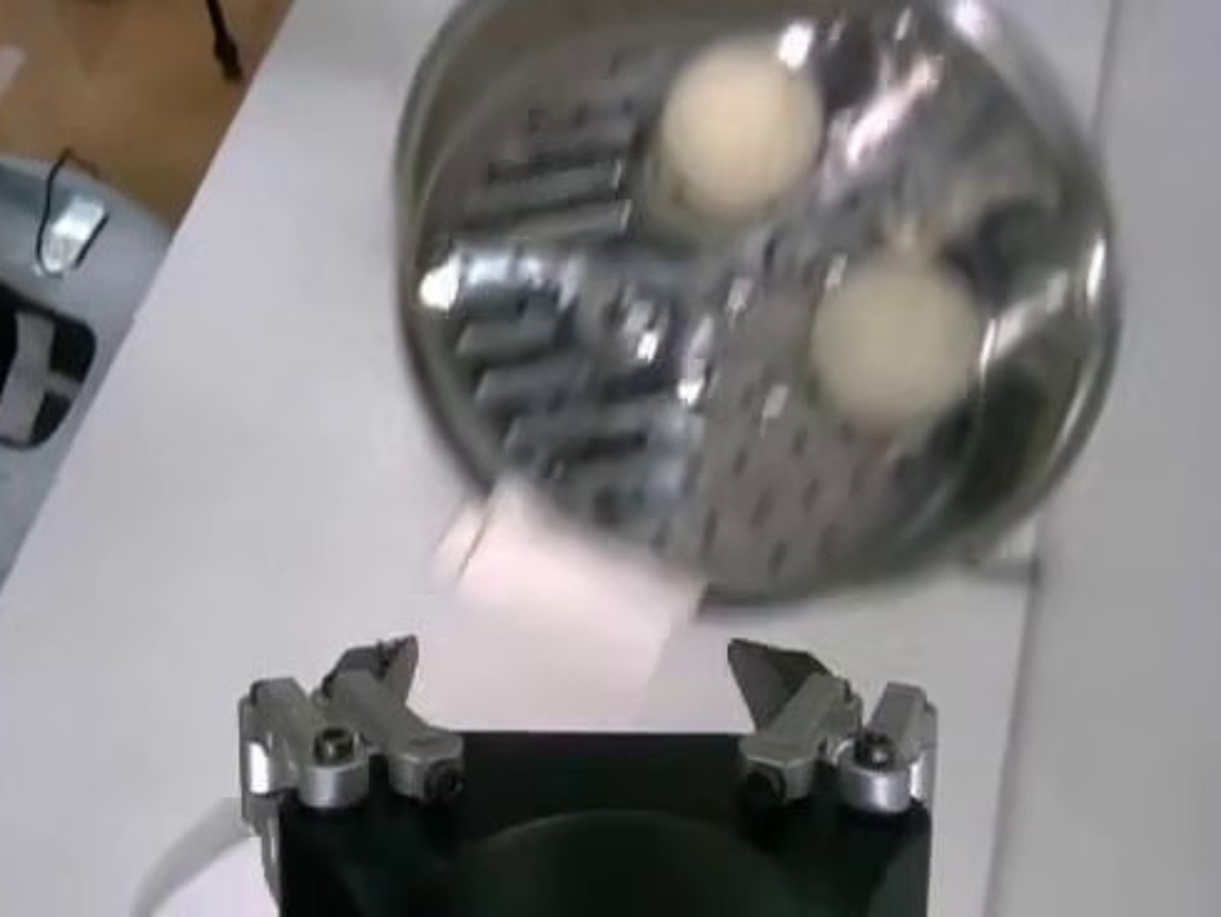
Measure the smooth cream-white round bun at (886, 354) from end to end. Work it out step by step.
Real size ≈ 7.3 cm
Edge pixels: (835, 406), (960, 281)
Apparent size = sqrt((960 - 835)^2 + (406 - 281)^2) = 177 px
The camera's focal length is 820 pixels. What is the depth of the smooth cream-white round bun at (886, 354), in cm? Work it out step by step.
Distance from the camera = focal length * real size / apparent size = 820 * 7.3 / 177 = 33.8 cm
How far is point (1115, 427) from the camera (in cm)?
56.3
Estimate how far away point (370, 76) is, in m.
0.56
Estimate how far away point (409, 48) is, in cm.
56.7
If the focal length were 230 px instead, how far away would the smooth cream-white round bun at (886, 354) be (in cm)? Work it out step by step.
Distance from the camera = focal length * real size / apparent size = 230 * 7.3 / 177 = 9.5 cm
